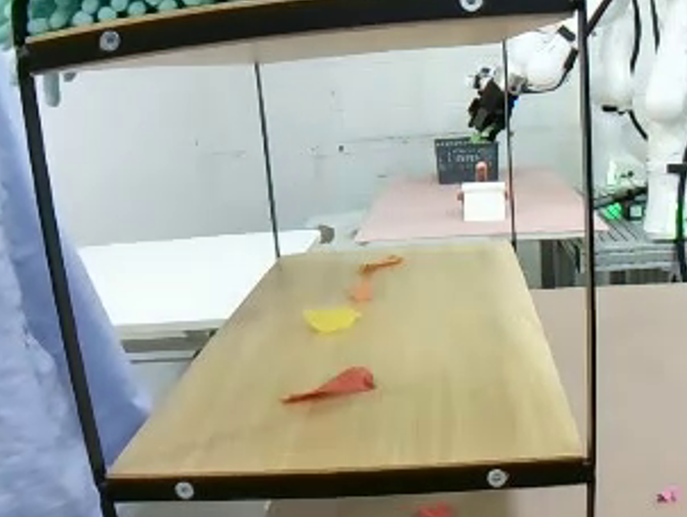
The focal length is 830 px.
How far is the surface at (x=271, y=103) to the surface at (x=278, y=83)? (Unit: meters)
0.096 meters

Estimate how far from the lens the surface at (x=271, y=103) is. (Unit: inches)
142.0 inches

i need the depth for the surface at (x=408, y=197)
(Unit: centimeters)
242.9 centimeters

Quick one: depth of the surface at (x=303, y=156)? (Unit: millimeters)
3650 millimeters

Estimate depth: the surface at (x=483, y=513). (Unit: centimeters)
56.7 centimeters

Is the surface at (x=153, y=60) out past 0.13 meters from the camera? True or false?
True

